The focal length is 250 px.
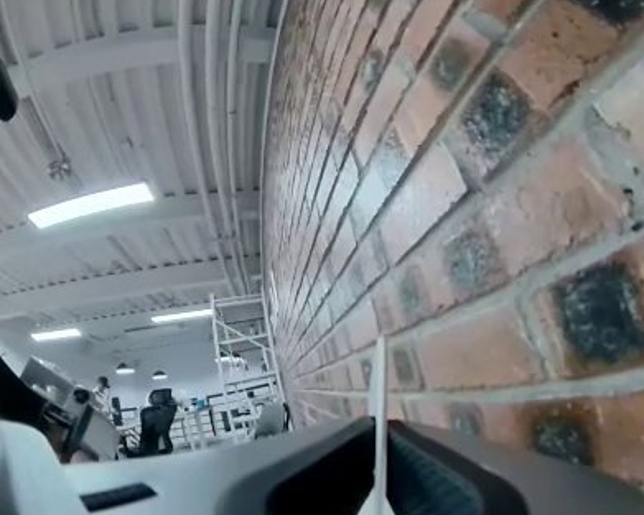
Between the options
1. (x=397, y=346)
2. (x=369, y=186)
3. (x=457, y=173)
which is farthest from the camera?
(x=369, y=186)

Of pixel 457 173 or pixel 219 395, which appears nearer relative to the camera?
pixel 457 173

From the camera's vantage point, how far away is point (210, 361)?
5.686m

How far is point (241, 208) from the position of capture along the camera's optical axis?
2860 millimetres

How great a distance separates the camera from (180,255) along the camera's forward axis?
3.806 m

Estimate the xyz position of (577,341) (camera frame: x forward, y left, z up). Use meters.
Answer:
(0.071, -0.114, -0.036)

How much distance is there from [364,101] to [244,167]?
2567mm

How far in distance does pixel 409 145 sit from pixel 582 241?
6.08 inches

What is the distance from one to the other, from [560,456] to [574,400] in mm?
38

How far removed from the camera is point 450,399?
158mm

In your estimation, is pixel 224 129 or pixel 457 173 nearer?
pixel 457 173

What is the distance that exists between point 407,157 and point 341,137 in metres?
0.172

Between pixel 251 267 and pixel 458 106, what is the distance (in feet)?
13.640

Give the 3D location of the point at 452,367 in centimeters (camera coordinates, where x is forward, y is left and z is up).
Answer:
(15.7, -9.6, -8.3)

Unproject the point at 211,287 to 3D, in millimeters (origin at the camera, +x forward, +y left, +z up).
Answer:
(4747, 2127, -526)

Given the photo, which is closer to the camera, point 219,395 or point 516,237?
point 516,237

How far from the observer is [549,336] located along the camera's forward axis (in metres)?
0.086

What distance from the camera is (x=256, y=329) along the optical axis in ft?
11.514

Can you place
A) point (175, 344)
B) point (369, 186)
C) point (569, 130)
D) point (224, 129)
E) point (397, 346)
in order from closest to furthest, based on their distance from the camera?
point (569, 130) < point (397, 346) < point (369, 186) < point (224, 129) < point (175, 344)

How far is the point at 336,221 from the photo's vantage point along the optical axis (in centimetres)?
38.1

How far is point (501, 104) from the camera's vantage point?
0.349 feet

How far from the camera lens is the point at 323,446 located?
0.229 ft

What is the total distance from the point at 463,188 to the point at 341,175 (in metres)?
0.229
